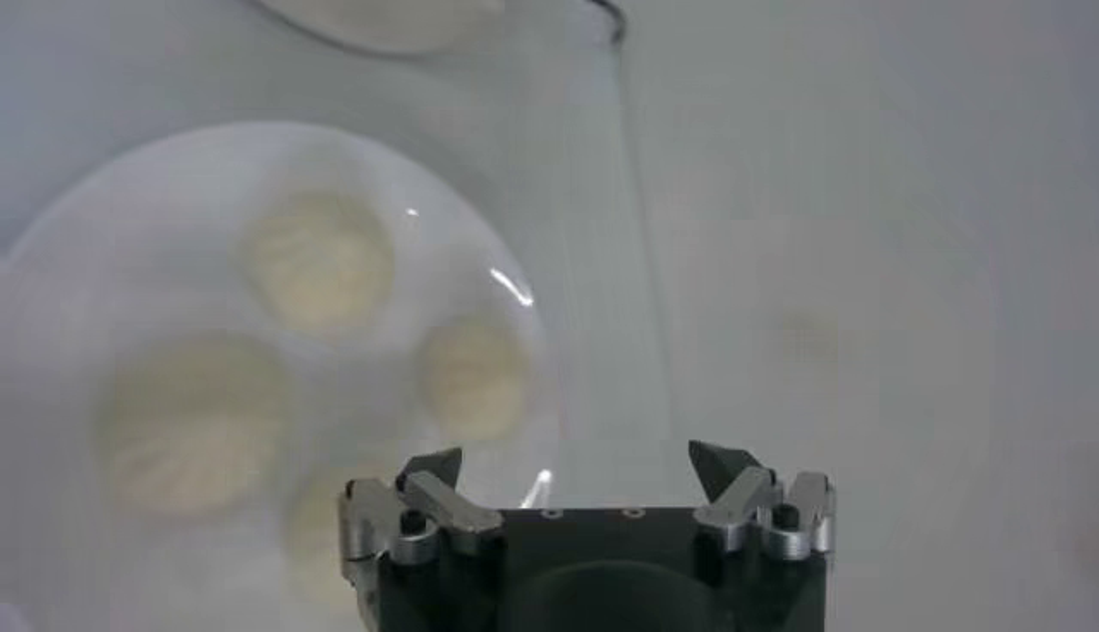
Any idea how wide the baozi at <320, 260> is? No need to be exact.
9cm.
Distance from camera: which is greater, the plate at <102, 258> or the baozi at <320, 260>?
The baozi.
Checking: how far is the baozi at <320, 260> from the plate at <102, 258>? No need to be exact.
11cm.
